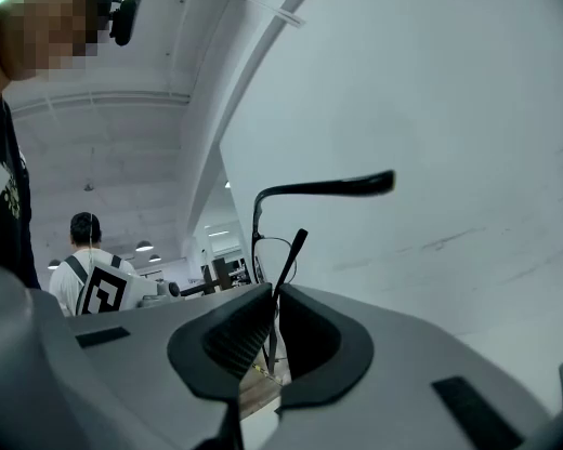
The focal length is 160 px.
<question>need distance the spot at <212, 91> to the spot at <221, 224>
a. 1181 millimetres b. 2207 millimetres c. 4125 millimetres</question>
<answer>c</answer>
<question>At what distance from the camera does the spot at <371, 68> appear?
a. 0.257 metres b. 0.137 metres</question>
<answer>a</answer>
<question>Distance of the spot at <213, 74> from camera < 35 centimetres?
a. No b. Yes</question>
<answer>a</answer>
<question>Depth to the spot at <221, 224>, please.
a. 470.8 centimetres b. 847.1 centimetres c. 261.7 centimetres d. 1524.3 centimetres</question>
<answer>a</answer>
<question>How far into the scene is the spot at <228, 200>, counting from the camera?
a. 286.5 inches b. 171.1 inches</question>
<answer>b</answer>
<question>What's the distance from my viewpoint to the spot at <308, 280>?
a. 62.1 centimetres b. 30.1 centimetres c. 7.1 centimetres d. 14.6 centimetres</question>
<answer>a</answer>
